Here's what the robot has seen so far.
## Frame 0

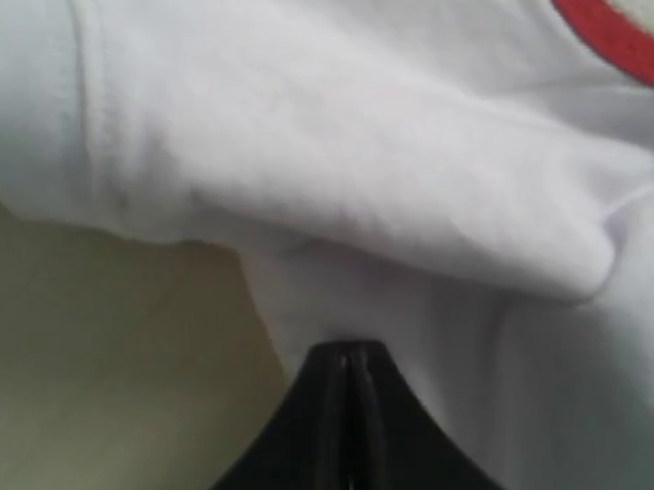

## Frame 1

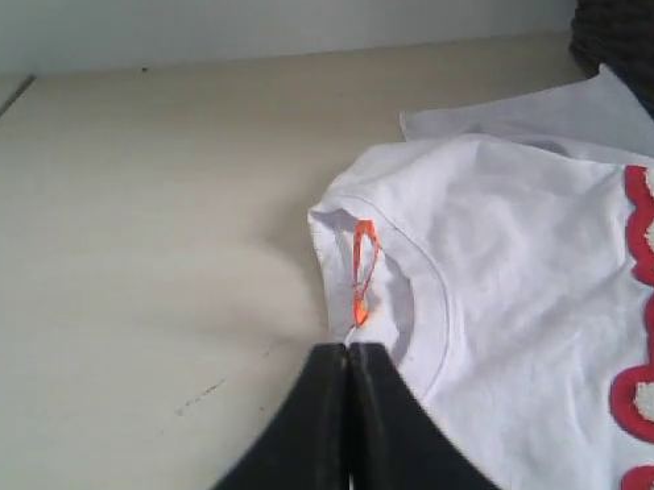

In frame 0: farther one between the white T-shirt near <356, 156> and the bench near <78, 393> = bench
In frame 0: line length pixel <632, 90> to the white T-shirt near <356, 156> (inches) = 3
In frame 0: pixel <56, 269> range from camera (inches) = 5
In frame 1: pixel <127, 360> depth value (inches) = 14
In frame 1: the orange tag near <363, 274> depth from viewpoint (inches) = 15
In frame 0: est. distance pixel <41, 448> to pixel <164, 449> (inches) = 1
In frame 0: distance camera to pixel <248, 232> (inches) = 5
